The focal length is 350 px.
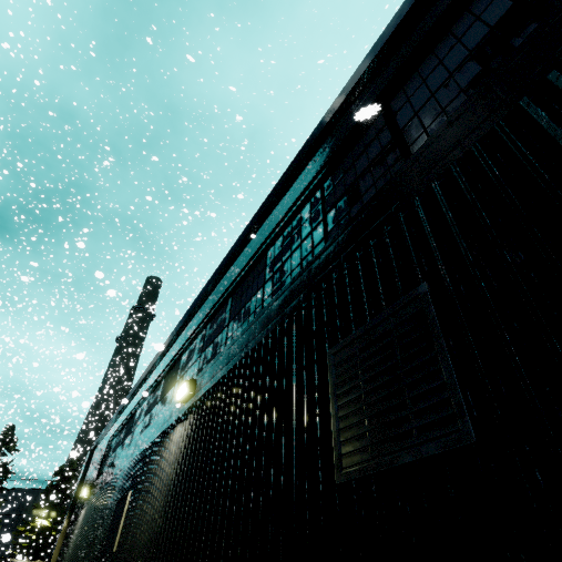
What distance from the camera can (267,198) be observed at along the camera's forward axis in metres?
5.92

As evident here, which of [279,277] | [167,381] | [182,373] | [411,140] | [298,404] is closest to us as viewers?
[298,404]

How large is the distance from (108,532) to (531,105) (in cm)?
960

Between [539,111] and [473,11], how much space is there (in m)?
1.99

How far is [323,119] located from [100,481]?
39.2ft

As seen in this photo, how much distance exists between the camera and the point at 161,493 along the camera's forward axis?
5166 millimetres

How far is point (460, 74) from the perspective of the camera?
3.21 meters

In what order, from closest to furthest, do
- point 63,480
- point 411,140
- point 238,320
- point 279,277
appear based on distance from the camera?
1. point 411,140
2. point 279,277
3. point 238,320
4. point 63,480

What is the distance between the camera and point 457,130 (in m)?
2.69

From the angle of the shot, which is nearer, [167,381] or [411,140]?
[411,140]

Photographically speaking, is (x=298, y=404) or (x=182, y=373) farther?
(x=182, y=373)

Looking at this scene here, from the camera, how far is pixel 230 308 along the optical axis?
6378mm

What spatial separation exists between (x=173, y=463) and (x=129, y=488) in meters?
2.82

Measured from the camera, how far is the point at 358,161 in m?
4.25

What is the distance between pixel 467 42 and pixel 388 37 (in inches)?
47.5

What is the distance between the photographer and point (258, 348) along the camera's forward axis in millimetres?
4190

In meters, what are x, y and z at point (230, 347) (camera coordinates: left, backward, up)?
(0.75, -5.10, -0.98)

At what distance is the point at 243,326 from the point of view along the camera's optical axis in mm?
5404

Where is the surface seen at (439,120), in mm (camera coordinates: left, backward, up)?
(-1366, -3195, 1376)

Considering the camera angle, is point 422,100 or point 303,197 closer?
point 422,100

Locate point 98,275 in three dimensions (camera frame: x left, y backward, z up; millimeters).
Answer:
(3174, -6120, 76)

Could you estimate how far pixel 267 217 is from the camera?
6.02 metres

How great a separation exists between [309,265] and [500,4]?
270 centimetres
